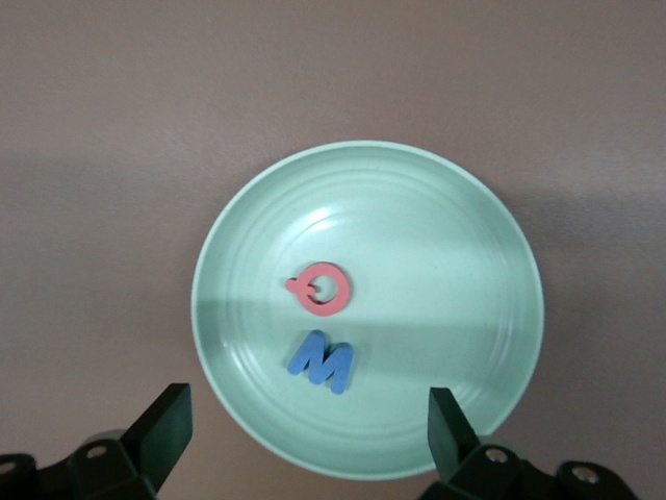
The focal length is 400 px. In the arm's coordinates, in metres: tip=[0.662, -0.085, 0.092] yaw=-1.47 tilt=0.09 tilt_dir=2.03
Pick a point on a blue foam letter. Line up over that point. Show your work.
Blue foam letter: pixel (336, 367)
Spot straight below the gripper: (331, 336)
Offset right in the picture ≈ 0.003 m
Offset up in the picture ≈ -0.018 m
Picture right, in the arm's axes = (cos(yaw), sin(yaw)) = (cos(-1.47), sin(-1.47)) = (0.101, -0.995)
Picture up, in the arm's axes = (-sin(yaw), cos(yaw)) = (0.995, 0.101)
Move = offset right × picture right + offset up × picture up = 0.003 × (0.101, -0.995) + (-0.018) × (0.995, 0.101) = (-0.018, -0.005) m
New position = tip + move = (0.662, -0.085) + (-0.018, -0.005) = (0.644, -0.090) m
Length of the move = √((-0.018)² + (-0.005)²) = 0.019 m
Lined up to begin with (within 0.02 m)? 0.019 < 0.02, so yes
